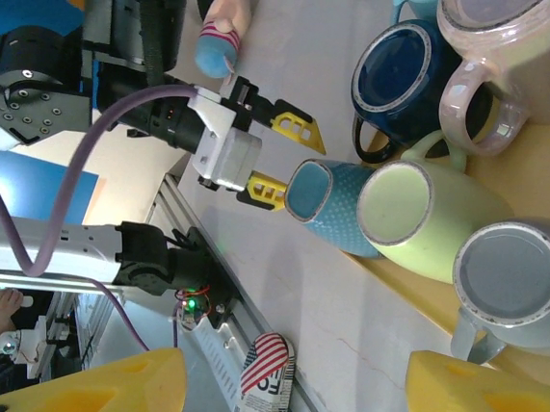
Q: What is the current distance between the fingertips and the mug handle near (471,74) (centimeters)?
A: 21.3 centimeters
Q: Is the dotted blue mug near (324,190) leftward or rightward of the gripper?
A: Right
Q: How much does the wrist need to advance for the fingertips to be even with the dotted blue mug near (324,190) (centimeters)?
A: 20.8 centimeters
